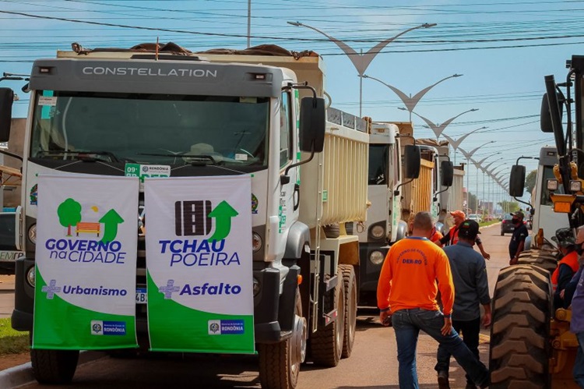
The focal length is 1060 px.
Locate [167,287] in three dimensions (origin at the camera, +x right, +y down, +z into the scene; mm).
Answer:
(-1071, 794, 9047)

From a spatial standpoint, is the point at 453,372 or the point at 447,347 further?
the point at 453,372

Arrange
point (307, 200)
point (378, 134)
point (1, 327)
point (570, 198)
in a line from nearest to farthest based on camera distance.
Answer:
point (570, 198), point (307, 200), point (1, 327), point (378, 134)

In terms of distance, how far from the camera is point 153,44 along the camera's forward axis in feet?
36.6

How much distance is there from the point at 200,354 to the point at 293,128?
2.33 m

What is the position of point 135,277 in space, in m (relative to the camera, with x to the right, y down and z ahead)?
(-1.35, 0.71, 9.12)

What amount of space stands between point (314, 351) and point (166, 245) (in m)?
3.88

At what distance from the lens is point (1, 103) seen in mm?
9148

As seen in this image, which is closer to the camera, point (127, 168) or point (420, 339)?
point (127, 168)

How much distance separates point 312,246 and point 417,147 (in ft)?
19.6

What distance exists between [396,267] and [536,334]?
1.34 meters

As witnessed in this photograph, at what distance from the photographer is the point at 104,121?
9.30 metres

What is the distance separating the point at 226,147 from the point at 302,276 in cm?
210

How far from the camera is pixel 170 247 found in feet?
29.7

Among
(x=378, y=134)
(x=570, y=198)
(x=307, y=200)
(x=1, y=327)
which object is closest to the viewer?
(x=570, y=198)

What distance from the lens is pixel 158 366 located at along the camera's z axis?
39.8 feet

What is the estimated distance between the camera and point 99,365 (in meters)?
12.1

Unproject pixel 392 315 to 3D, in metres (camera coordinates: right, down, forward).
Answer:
(0.85, 1.02, 8.93)

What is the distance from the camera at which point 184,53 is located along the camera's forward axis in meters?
10.5

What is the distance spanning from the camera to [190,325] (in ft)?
29.7

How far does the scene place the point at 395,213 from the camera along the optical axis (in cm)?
1831

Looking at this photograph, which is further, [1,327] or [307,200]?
[1,327]

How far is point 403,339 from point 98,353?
5.22m
